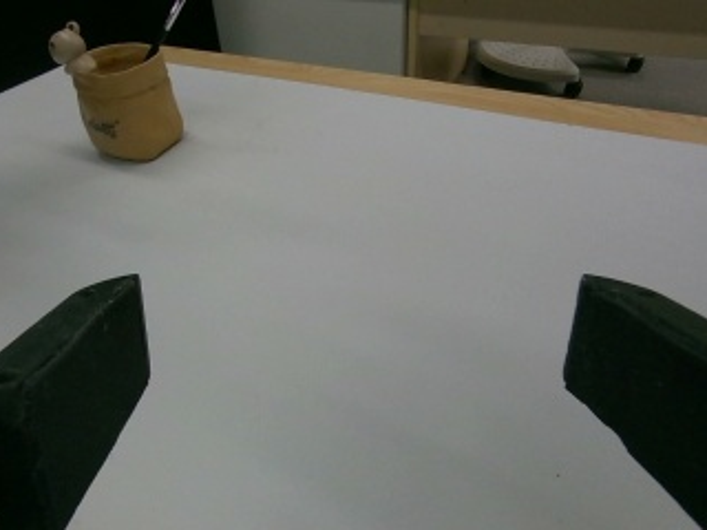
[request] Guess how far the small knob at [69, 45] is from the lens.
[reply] 348mm
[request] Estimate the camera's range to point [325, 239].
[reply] 312mm
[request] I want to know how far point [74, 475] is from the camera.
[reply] 67mm
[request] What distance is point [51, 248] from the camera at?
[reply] 316mm
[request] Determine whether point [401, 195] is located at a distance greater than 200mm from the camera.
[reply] yes
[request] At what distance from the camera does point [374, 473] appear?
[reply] 199mm
